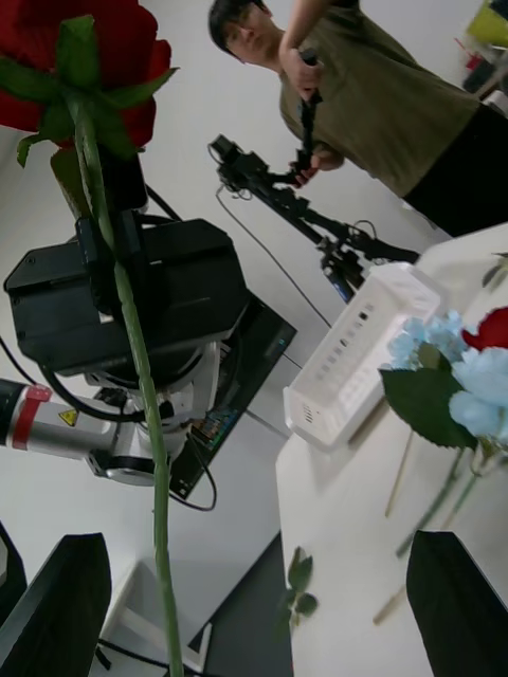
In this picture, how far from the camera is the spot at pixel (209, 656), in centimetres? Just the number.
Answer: 263.5
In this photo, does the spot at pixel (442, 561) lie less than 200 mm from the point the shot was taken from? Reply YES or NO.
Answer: YES
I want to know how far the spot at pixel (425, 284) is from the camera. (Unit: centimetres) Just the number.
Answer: 70.4
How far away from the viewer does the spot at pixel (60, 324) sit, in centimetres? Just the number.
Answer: 20.5
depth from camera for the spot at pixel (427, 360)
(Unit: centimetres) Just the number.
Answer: 52.6
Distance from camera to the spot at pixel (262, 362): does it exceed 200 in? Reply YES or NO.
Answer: NO
